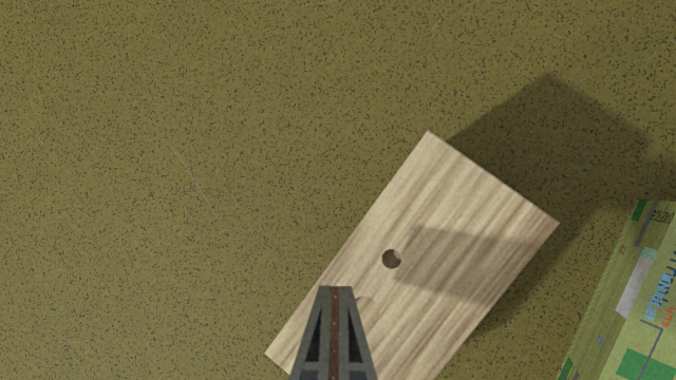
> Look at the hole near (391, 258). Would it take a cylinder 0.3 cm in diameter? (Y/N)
Y
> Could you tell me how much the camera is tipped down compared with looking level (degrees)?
77 degrees
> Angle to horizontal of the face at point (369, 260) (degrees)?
0 degrees
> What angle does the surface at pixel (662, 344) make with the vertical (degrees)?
90 degrees
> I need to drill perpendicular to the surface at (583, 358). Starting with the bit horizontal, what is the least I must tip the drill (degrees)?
0 degrees
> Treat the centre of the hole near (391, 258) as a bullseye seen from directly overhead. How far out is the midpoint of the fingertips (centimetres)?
1.6 cm
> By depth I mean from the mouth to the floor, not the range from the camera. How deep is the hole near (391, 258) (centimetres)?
0.5 cm
